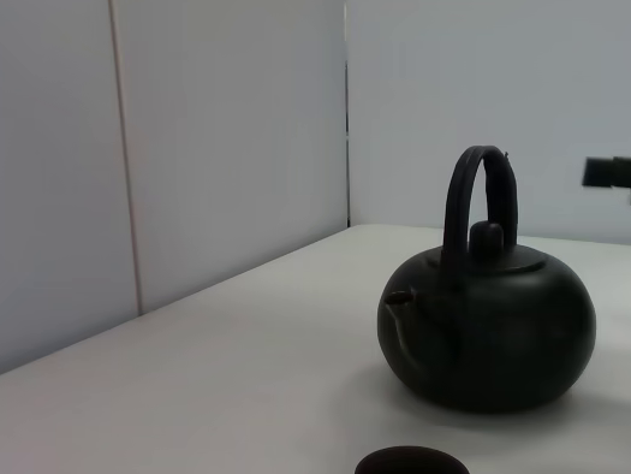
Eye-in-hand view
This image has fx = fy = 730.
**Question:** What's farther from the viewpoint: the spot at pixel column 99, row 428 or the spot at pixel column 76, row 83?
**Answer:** spot at pixel column 76, row 83

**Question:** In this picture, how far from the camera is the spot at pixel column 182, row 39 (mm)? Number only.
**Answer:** 672

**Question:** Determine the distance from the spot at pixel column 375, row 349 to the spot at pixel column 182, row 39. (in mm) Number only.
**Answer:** 335

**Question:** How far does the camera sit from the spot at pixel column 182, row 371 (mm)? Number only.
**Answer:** 524

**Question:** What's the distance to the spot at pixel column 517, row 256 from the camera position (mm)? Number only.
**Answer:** 442

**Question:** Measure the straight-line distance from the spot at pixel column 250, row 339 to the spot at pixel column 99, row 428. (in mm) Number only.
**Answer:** 162

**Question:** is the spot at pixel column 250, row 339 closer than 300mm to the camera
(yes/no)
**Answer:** No.

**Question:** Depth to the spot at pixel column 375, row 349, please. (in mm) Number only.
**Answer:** 549

